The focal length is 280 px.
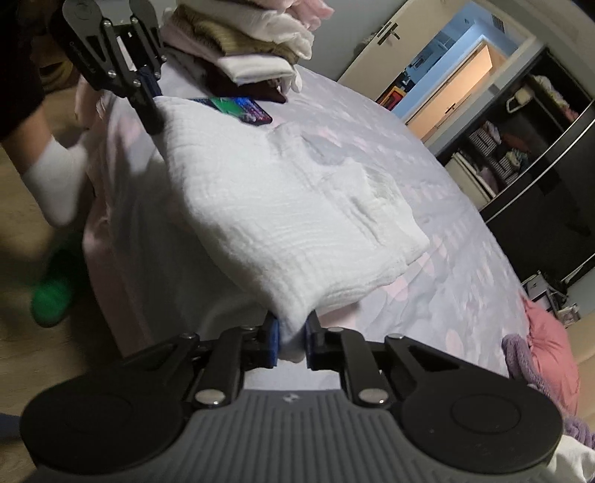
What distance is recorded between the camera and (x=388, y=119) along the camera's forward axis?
125.0 centimetres

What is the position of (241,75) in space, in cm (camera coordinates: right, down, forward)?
(-8.9, -28.3, 37.7)

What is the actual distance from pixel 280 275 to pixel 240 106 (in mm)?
390

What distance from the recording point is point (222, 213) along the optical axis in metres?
0.14

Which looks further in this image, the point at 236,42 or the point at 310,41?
the point at 310,41

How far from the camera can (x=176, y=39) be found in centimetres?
39.2

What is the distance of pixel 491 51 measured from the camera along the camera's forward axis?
253.2 cm

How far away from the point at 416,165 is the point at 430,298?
0.68 metres

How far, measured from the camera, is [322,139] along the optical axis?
1.742 feet

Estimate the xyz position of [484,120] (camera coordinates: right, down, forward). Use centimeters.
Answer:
(194.5, -134.2, 213.5)

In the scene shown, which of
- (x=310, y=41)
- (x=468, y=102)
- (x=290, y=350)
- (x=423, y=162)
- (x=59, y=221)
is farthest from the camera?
(x=468, y=102)

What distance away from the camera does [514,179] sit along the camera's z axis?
2.04m

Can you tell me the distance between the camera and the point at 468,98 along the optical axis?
79.80 inches

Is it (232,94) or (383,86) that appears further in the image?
(383,86)

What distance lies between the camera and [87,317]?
0.51 meters

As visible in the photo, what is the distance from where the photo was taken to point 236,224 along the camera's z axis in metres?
0.14

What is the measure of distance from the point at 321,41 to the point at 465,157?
182.9 cm

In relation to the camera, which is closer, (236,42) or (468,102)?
(236,42)

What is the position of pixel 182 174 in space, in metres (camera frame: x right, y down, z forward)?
(-0.067, -0.044, 0.147)

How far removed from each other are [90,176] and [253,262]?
1.367ft

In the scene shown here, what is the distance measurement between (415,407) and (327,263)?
10.5cm

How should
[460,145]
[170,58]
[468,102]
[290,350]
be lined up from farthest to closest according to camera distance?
1. [460,145]
2. [468,102]
3. [170,58]
4. [290,350]

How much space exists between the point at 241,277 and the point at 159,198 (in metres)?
0.17
